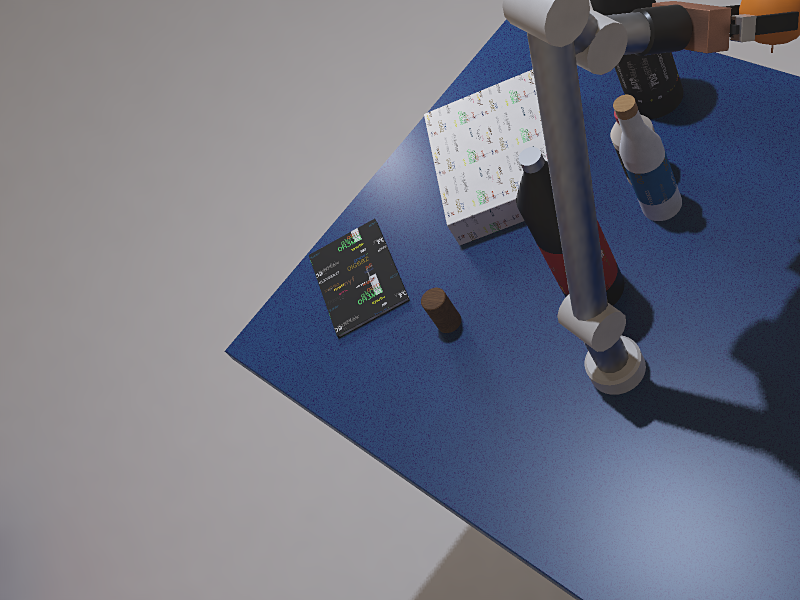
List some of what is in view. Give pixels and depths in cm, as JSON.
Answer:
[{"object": "cylinder", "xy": [441, 310], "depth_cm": 171.0}, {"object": "box", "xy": [484, 155], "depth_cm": 184.8}]

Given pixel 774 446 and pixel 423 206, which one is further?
pixel 423 206

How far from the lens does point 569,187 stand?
1308mm

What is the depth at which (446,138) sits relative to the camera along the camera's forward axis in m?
1.904

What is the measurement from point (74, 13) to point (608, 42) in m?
3.683

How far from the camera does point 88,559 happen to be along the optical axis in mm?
2996

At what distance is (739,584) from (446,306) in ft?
1.899

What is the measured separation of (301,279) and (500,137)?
0.408 metres

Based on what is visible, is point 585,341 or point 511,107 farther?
point 511,107

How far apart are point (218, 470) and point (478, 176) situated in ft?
4.746

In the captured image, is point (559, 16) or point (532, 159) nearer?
point (559, 16)

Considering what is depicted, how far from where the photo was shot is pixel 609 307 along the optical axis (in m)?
1.471

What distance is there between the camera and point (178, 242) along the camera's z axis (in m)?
3.530

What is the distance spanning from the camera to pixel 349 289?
1873mm

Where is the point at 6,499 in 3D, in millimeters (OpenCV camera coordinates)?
(-1103, 559, 3231)

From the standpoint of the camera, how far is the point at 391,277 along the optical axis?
72.88 inches

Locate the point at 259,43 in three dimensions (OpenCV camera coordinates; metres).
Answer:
(-0.478, -0.872, 3.918)

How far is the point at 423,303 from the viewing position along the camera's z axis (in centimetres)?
171.7
